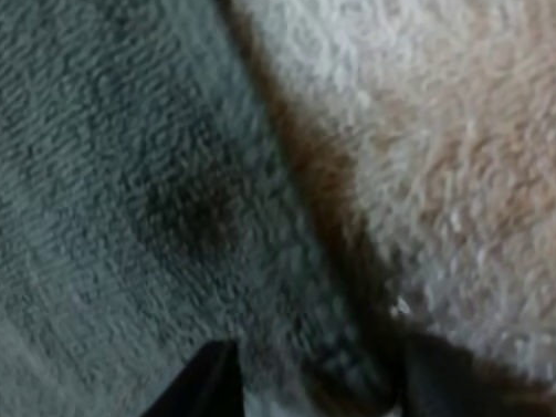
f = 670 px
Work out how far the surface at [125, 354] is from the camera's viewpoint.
15.0 centimetres
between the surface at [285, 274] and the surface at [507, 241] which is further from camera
the surface at [285, 274]
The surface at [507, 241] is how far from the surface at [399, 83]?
2.9 centimetres
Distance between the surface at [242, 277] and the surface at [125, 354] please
4.2 centimetres
